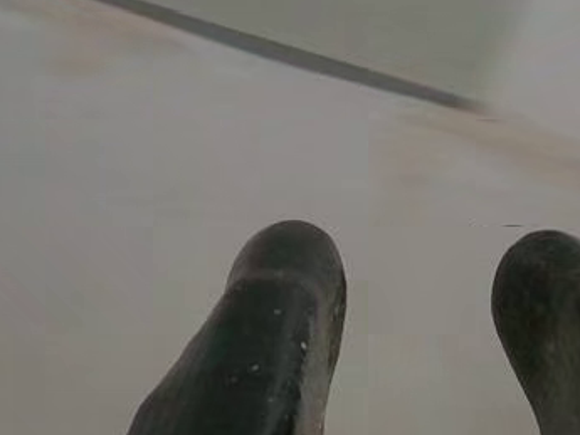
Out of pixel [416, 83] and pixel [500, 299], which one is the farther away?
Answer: Pixel [416, 83]
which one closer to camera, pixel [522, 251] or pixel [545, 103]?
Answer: Pixel [522, 251]
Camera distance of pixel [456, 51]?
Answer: Roughly 42.8 centimetres
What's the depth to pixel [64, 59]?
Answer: Roughly 41.8 centimetres
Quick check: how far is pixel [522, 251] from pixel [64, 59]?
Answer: Roughly 37.5 centimetres
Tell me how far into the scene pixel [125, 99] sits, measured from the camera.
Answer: Roughly 43.0 centimetres
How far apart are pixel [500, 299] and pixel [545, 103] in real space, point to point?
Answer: Roughly 38.8 centimetres
